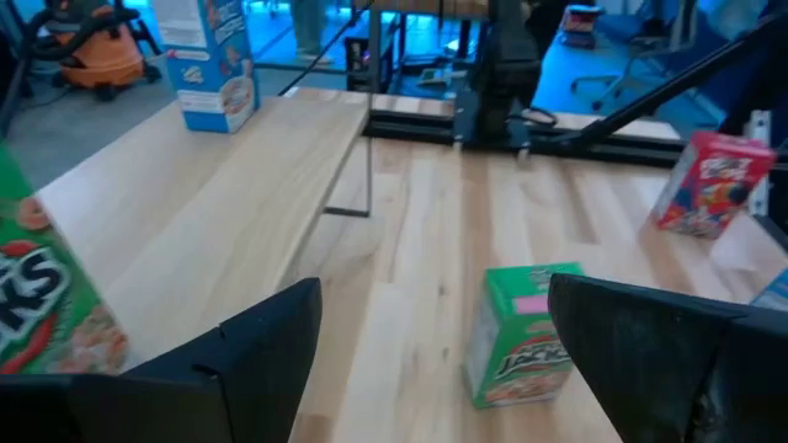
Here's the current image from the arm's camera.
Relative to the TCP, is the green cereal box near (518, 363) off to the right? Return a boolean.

True

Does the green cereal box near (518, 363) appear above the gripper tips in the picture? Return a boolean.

False

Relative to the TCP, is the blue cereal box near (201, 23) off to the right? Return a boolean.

False

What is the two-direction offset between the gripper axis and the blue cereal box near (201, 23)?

16.0 cm left, then 9.7 cm up

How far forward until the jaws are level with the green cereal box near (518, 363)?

13.9 cm

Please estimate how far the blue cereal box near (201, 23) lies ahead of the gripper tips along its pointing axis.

23.8 cm

